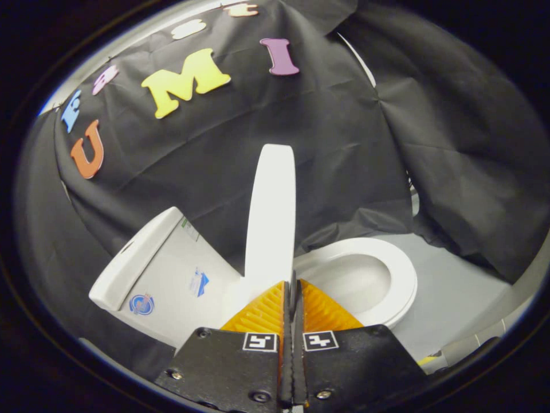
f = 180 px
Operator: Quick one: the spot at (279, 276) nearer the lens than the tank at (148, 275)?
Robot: yep
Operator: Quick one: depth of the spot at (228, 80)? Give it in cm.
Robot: approx. 65.4 centimetres
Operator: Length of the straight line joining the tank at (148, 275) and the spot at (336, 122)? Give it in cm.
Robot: approx. 105.9 centimetres
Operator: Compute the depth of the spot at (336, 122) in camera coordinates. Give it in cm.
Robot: approx. 86.1 centimetres
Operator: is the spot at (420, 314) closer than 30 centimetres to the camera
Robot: nope
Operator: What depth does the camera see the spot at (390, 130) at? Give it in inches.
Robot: approx. 30.2 inches
